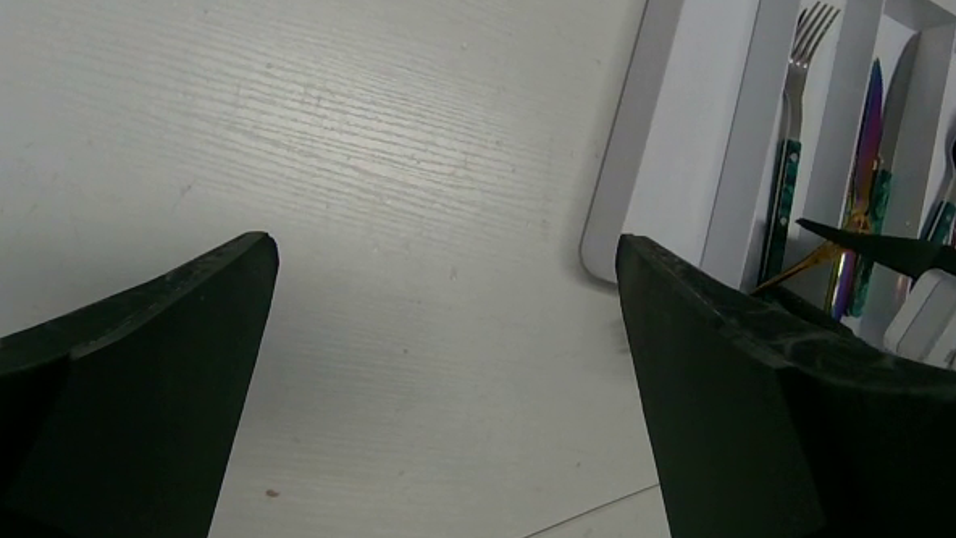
How far is the shiny teal-handled fork at pixel (817, 18) from where the picture was taken (centimeters)?
=> 46.5 cm.
Does the shiny teal-handled fork at pixel (817, 18) lie on the left-hand or right-hand side of the gripper?
=> Right.
